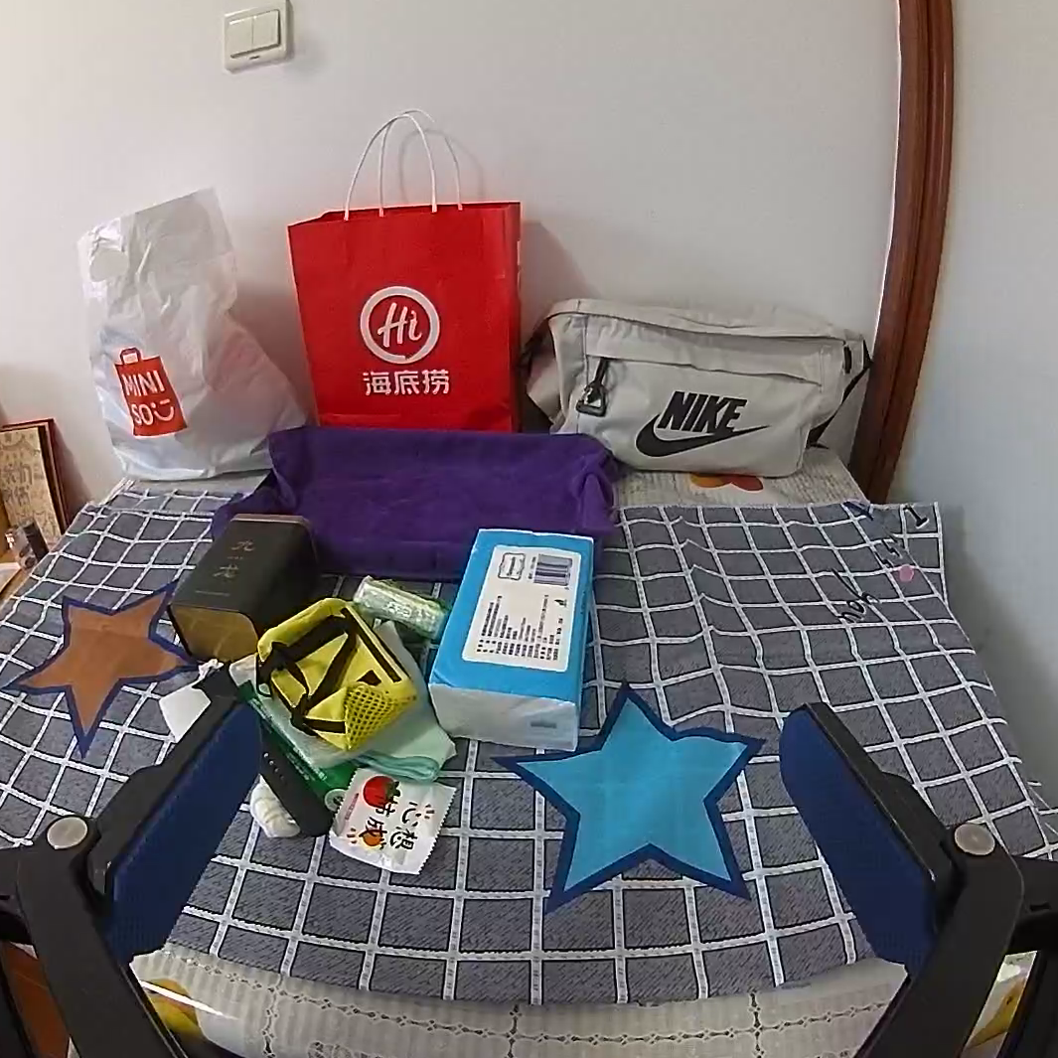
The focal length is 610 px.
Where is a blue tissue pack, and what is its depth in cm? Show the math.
Position in the image: (511, 652)
Edges: (444, 631), (585, 644)
Span in pixels = sqrt((585 - 444)^2 + (644 - 631)^2) = 142 px
True span ≈ 9.0 cm
Distance from the camera = focal length * true span / span in pixels = 610 * 9.0 / 142 = 38.7 cm
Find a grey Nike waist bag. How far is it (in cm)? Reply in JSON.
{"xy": [671, 387], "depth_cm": 61.3}
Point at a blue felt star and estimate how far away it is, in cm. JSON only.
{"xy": [638, 796], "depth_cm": 34.0}
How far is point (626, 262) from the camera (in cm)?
67.8
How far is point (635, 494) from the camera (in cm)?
62.8
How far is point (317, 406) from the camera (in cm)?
67.6
